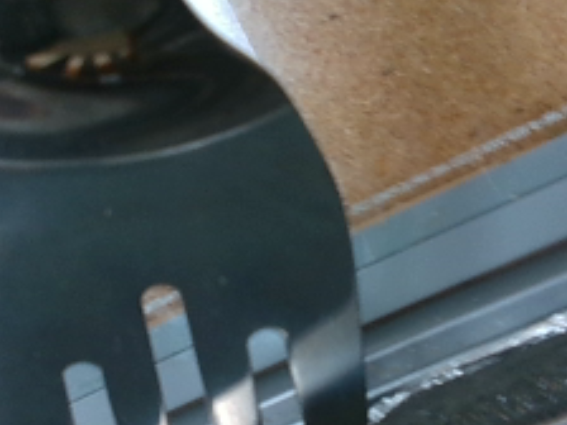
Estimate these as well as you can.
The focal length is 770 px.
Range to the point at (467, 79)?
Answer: Looks like 24.9 centimeters.
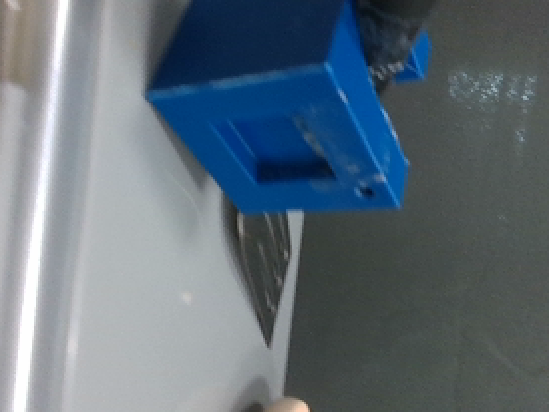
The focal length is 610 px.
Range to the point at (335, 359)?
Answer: Looks like 41.6 centimeters.
